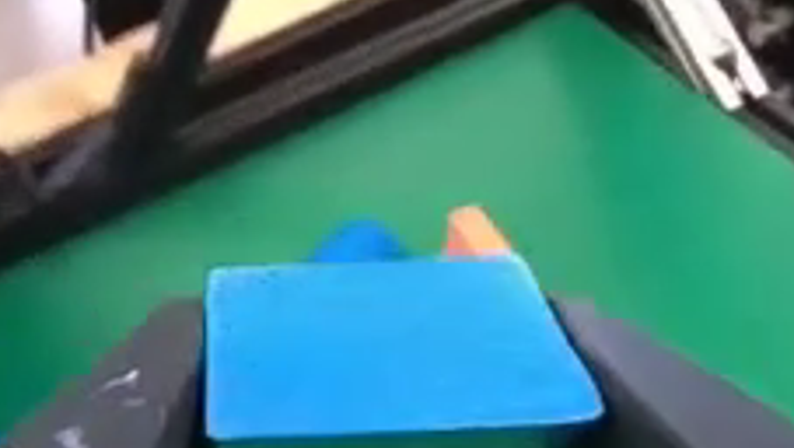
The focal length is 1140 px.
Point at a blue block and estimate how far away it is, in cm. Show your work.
Position in the image: (397, 376)
Opposite edges: (209, 393), (587, 375)
Size in pixels = √((587 − 209)² + (393 − 375)²) = 378 px
Physical size ≈ 3.1 cm
Distance from the camera = focal length × physical size / size in pixels = 1140 × 3.1 / 378 = 9.3 cm
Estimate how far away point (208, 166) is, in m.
0.510
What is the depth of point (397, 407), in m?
0.086
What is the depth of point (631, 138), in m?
0.427
